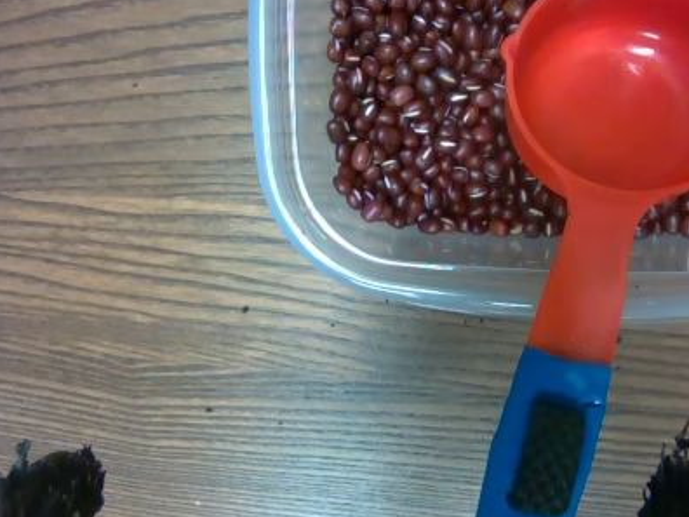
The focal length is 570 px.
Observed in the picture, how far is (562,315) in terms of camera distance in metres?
0.132

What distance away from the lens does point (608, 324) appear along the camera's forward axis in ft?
0.427

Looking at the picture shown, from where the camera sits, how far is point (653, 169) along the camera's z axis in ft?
0.462

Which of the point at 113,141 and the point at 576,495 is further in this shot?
the point at 113,141

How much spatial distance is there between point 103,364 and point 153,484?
6.2 cm

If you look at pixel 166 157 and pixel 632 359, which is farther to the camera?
pixel 166 157

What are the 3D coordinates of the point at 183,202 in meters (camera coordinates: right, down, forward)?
(-0.066, -0.023, 0.239)

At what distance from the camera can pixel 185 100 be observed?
231 millimetres

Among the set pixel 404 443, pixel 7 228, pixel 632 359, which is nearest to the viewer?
pixel 632 359

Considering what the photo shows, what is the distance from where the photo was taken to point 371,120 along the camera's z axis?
17.6 cm

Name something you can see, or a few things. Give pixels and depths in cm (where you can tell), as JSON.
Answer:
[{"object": "red scoop", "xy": [635, 86], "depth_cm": 15.5}, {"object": "clear tub", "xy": [296, 227]}]

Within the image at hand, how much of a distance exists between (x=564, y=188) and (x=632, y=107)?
4.1cm

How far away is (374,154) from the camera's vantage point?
0.178 metres

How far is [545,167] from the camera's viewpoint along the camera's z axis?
14.0 centimetres

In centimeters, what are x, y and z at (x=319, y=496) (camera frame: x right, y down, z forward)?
(-1.1, 10.6, 24.8)

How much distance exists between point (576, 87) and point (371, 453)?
0.164 meters

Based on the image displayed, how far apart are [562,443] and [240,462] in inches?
6.58

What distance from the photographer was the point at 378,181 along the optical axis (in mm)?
178
